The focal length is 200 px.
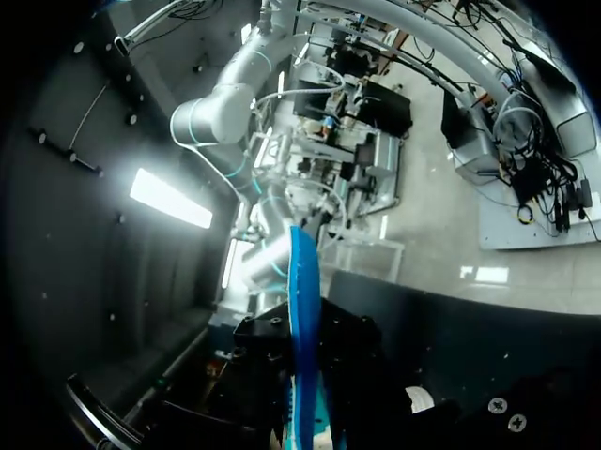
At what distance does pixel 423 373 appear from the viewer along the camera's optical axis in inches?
7.16

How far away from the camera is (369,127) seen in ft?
6.669

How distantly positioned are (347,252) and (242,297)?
12.285 feet

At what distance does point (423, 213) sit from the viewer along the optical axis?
1262mm

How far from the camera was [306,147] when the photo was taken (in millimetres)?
1987

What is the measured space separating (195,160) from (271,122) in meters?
2.853

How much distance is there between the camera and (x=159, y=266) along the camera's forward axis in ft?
9.365

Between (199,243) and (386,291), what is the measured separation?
4.788 meters

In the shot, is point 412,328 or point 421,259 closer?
point 412,328

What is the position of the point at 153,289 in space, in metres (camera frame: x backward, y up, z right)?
(-2.725, -1.077, -2.766)

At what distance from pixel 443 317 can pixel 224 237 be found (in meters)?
5.502

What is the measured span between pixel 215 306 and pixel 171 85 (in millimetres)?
5217

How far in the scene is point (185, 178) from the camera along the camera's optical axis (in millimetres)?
3085

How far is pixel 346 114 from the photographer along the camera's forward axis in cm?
177.6

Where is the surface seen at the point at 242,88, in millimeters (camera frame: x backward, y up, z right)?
(-346, 317, -140)

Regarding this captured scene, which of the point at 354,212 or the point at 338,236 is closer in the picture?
the point at 338,236

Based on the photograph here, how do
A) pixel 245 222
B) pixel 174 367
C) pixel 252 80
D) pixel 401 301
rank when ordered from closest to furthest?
1. pixel 401 301
2. pixel 252 80
3. pixel 245 222
4. pixel 174 367

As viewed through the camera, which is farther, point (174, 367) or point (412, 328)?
point (174, 367)

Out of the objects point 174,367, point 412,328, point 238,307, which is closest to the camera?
point 412,328

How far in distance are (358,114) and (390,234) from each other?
1.215 metres

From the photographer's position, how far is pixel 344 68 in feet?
8.822

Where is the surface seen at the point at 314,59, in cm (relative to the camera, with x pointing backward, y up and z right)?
(-349.9, 416.1, 21.4)

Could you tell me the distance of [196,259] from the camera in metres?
4.295
